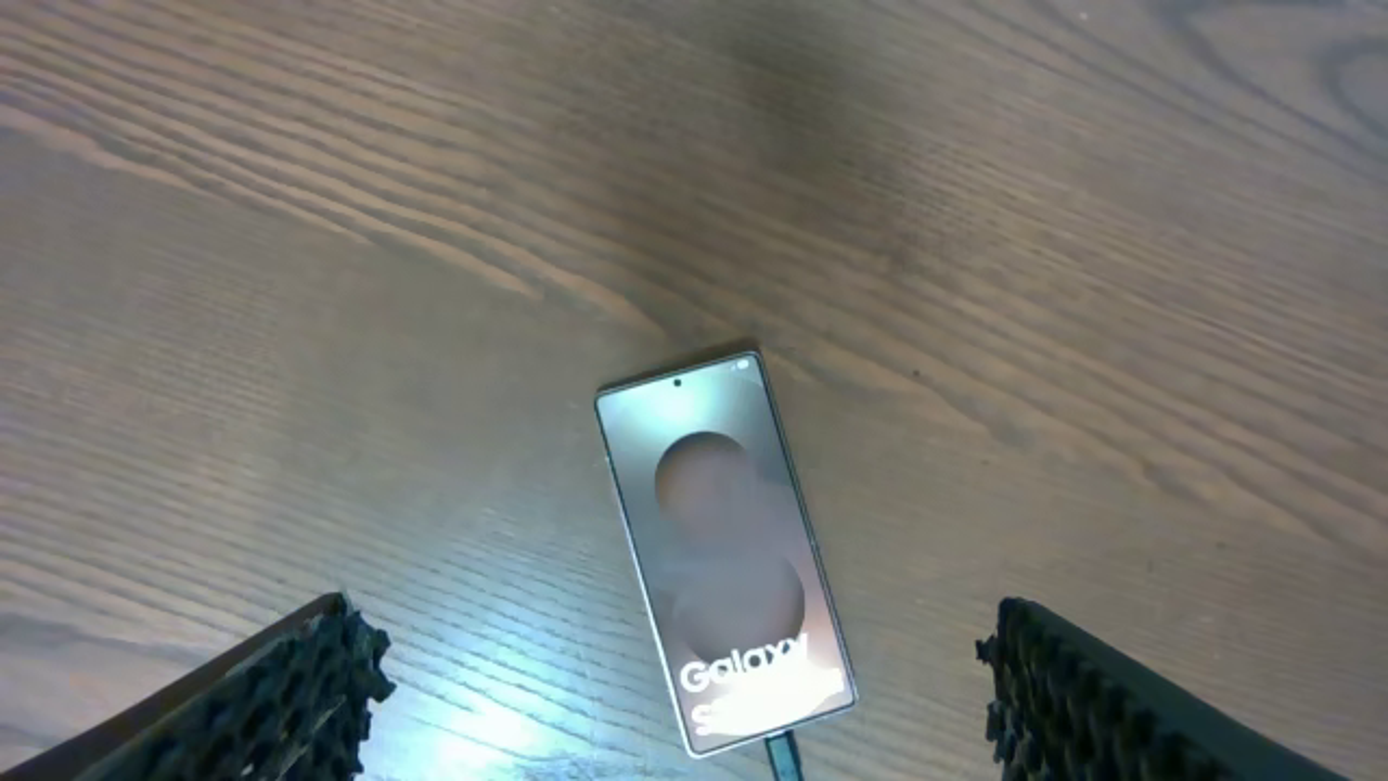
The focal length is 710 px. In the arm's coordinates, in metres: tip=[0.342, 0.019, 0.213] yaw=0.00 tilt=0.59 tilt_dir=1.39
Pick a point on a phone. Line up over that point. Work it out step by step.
Phone: at (725, 552)
Where the gripper would land: (637, 528)
Offset right in the image ~ 0.039 m
Offset up in the image ~ -0.010 m
Image right, in the arm's axes = (cos(yaw), sin(yaw)) = (cos(0.00), sin(0.00)) = (1.000, 0.000)
Image up, in the arm's axes = (-sin(yaw), cos(yaw)) = (0.000, 1.000)
Move = offset right * image right + offset up * image up = 0.039 * (1.000, 0.000) + (-0.010) * (0.000, 1.000) = (0.039, -0.010) m
Goal = tip + move = (0.342, 0.019) + (0.039, -0.010) = (0.381, 0.009) m
Distance to move = sqrt(0.039**2 + (-0.010)**2) = 0.040 m
Lined up before moving (within 0.02 m)? 0.040 >= 0.02, so no
